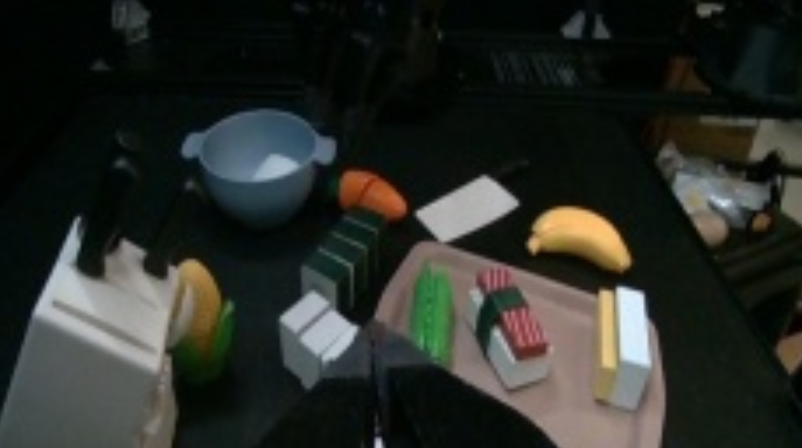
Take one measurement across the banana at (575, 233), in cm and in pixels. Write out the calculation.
Physical size ≈ 7.8 cm
Edges: (534, 225), (626, 245)
Size in pixels = √((626 - 534)² + (245 - 225)²) = 94 px
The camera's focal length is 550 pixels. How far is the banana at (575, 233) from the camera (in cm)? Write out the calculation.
Distance = focal length · physical size / size in pixels = 550 · 7.8 / 94 = 45.6 cm
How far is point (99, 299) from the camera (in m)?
0.277
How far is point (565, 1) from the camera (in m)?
0.835
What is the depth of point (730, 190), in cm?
93.4
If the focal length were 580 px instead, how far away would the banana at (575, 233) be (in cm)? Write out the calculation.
Distance = focal length · physical size / size in pixels = 580 · 7.8 / 94 = 48.1 cm
